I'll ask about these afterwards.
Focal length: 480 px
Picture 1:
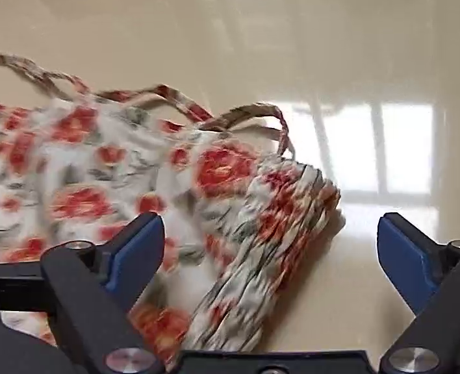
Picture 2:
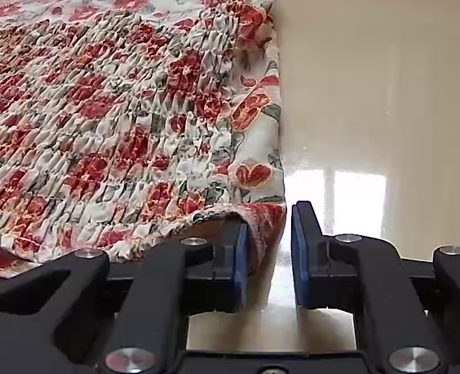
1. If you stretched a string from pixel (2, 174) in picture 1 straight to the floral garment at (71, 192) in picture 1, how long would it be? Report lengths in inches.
2.8in
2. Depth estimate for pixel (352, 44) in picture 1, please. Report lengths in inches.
10.1in
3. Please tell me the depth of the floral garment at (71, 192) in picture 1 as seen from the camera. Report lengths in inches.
9.2in
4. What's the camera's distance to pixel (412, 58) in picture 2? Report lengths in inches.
9.7in
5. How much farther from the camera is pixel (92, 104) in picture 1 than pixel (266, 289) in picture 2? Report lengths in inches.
4.5in
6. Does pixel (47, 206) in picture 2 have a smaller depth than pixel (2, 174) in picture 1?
yes
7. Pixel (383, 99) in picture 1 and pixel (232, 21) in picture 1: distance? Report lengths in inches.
5.0in
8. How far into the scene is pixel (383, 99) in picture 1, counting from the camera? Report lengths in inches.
8.9in
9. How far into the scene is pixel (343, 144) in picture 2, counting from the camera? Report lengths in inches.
8.0in
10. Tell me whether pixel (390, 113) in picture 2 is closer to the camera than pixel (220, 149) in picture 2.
no
